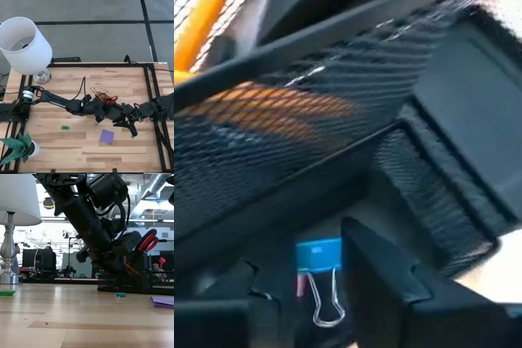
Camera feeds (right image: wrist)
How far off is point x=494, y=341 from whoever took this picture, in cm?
The depth is 4.1 cm.
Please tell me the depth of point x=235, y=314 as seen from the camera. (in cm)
3.2 cm or so.
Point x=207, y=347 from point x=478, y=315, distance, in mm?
It comes to 31 mm.
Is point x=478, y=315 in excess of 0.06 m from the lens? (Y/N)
N
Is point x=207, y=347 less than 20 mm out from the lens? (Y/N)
N
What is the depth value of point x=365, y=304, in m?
I'd say 0.081 m.
